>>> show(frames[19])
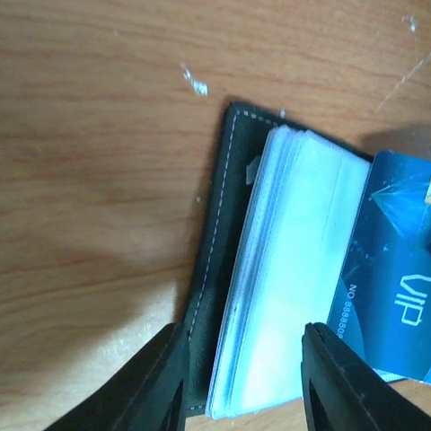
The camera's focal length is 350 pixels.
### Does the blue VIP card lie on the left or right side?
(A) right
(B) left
A

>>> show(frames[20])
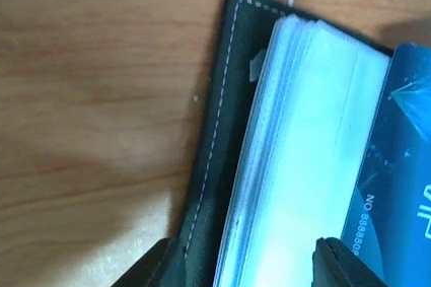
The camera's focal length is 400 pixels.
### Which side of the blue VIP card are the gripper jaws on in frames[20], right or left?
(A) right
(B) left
B

